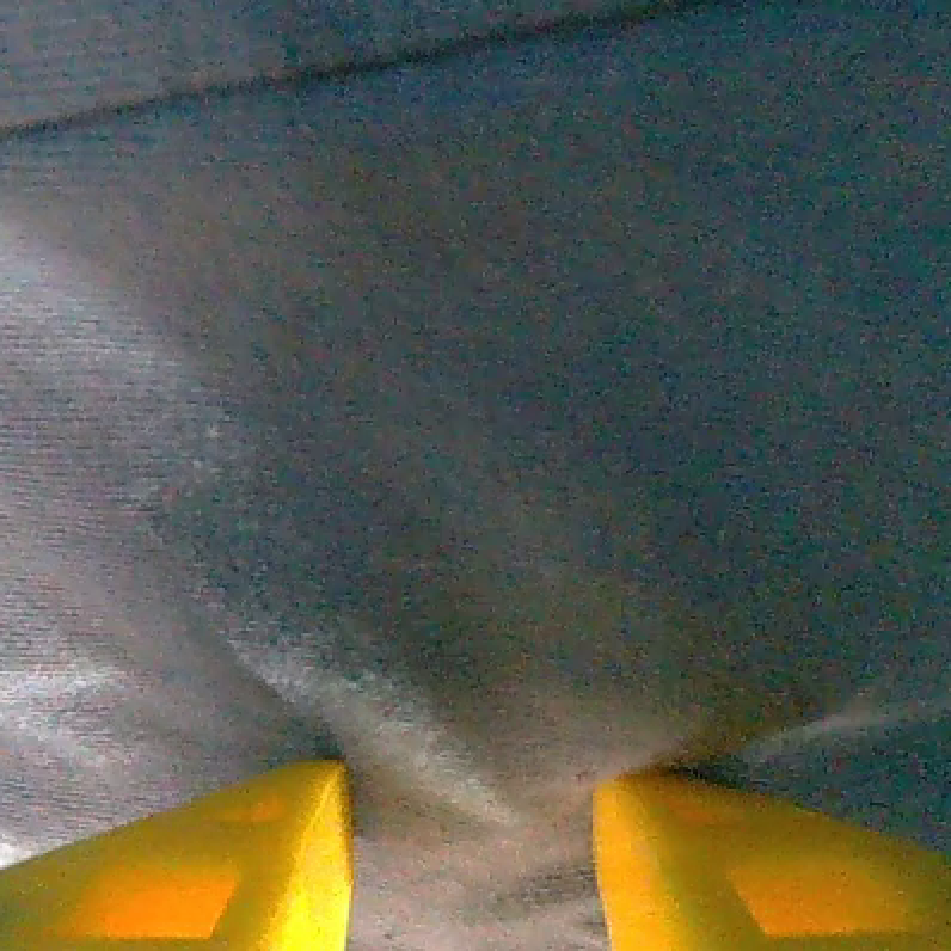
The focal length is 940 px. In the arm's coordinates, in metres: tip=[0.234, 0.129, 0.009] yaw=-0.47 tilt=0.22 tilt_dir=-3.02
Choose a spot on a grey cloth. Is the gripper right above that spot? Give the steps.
Grey cloth: at (710, 378)
Where the gripper would land: (479, 789)
Error right in the picture ≈ 0.018 m
Error up in the picture ≈ 0.048 m
Picture right, in the arm's axes = (cos(yaw), sin(yaw)) = (cos(-0.47), sin(-0.47)) = (0.892, -0.453)
Picture up, in the arm's axes = (-sin(yaw), cos(yaw)) = (0.453, 0.892)
Move = error right · picture right + error up · picture up = 0.018 · (0.892, -0.453) + 0.048 · (0.453, 0.892) = (0.038, 0.035) m
New position = tip + move = (0.234, 0.129) + (0.038, 0.035) = (0.272, 0.164) m
Distance to move = √(0.038² + 0.035²) = 0.052 m
Lined up (within 0.02 m)? 0.052 ≥ 0.02, so no
